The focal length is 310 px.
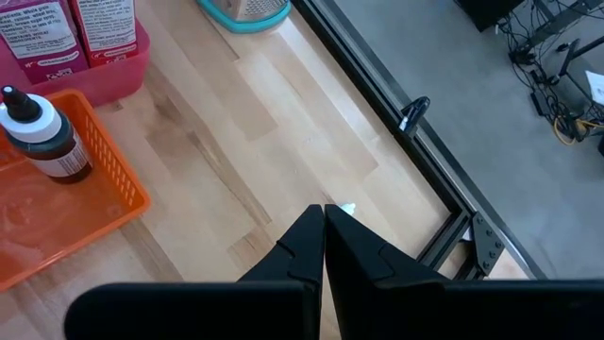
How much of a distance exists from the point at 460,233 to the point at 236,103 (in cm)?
32.2

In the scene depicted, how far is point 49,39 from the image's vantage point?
0.667 ft

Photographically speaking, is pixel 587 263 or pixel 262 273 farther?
pixel 587 263

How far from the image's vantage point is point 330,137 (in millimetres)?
388

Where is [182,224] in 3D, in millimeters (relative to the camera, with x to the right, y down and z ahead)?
(-111, 52, 289)

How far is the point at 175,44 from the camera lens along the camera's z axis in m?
0.347

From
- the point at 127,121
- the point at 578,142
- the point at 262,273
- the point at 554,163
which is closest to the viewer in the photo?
the point at 262,273

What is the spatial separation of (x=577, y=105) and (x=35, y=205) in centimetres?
321.3

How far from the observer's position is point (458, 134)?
1851mm

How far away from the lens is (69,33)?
0.209 meters

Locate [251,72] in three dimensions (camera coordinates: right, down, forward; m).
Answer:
(-0.059, -0.117, 0.374)

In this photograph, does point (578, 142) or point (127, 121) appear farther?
point (578, 142)

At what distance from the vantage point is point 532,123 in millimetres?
2188

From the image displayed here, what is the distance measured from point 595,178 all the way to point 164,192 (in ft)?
10.000

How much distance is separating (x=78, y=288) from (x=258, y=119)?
0.229 m

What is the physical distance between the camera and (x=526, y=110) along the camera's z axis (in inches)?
87.02

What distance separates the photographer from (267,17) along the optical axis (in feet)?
1.297
